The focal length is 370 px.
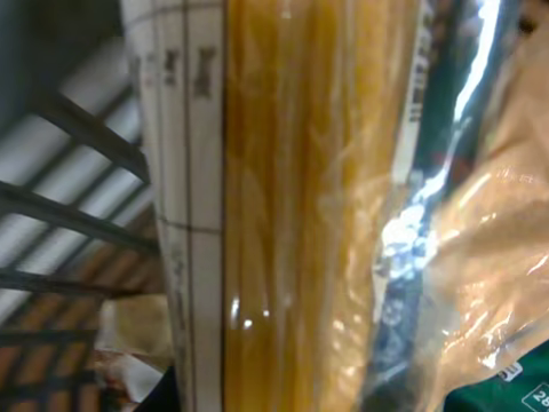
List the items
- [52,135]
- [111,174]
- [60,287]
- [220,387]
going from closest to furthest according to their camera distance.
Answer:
[220,387], [52,135], [111,174], [60,287]

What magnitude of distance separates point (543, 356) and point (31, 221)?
0.834ft

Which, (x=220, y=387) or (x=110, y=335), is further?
(x=110, y=335)

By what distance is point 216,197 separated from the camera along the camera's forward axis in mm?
63

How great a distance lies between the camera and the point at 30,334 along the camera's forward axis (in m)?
0.201

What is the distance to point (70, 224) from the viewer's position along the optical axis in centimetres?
17.2

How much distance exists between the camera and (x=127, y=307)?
9.06 inches

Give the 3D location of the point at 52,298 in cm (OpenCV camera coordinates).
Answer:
(-12.0, 5.0, 20.0)

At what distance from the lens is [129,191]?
7.21 inches

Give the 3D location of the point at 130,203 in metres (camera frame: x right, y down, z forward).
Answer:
(-0.073, -0.001, 0.189)

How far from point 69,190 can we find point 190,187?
0.121 m

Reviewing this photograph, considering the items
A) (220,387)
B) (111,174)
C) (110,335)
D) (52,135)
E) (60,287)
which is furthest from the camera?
(110,335)

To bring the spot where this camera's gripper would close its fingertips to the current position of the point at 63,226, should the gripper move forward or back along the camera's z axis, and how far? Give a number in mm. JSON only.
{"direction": "forward", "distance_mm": 75}

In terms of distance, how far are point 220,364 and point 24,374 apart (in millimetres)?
199

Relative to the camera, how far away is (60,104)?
5.06 inches

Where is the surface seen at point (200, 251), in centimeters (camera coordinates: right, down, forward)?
(-1.3, 0.8, 6.4)

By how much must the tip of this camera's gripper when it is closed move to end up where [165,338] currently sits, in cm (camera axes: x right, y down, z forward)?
(-6.9, 4.9, 13.9)

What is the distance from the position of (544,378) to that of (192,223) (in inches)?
8.58

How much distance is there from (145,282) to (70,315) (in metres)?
0.045

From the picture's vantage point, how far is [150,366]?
0.227m

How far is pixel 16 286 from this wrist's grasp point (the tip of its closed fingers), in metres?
0.146

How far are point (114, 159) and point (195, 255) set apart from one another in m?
0.116

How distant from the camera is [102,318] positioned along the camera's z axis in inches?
8.89

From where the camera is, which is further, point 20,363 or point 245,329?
point 20,363

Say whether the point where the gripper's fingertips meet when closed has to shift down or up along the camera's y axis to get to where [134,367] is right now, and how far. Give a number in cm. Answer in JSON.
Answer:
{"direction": "down", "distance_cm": 6.6}

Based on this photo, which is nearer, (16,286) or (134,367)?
(16,286)

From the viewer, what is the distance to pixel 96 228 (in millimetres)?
185
